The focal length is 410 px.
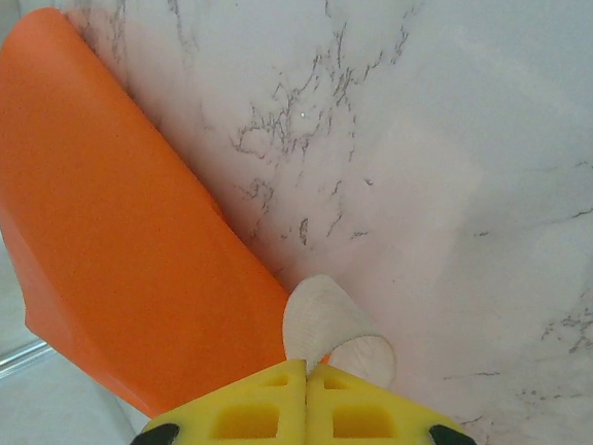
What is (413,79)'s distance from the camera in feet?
0.427

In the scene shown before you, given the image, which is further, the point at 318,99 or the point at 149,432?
the point at 318,99

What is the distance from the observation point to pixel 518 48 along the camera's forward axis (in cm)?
10.6

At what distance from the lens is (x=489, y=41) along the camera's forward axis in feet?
0.362

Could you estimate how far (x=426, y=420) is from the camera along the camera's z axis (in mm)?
65

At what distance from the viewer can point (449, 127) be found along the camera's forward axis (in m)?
0.126

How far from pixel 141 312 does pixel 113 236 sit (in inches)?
1.70

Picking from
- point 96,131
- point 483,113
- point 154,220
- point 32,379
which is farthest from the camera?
point 32,379

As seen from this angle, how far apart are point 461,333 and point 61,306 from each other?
194 mm

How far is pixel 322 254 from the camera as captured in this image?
19.0cm

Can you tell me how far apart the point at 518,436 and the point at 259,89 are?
6.85 inches

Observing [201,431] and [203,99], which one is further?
[203,99]

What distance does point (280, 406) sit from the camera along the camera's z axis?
0.070 metres

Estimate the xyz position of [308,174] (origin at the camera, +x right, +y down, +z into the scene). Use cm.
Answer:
(0.5, -2.1, 18.0)

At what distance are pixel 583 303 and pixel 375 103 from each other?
90 millimetres

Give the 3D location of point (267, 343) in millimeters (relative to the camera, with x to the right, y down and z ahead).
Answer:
(-13, 56, 186)

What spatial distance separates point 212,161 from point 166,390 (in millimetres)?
123

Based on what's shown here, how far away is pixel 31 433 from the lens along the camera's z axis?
72.8 cm

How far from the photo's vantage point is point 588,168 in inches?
4.05

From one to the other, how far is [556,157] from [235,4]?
0.143 meters

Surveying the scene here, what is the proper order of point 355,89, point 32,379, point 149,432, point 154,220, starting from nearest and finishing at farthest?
point 149,432, point 355,89, point 154,220, point 32,379

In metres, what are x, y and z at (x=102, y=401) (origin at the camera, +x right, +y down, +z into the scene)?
(-0.384, 0.354, 0.797)
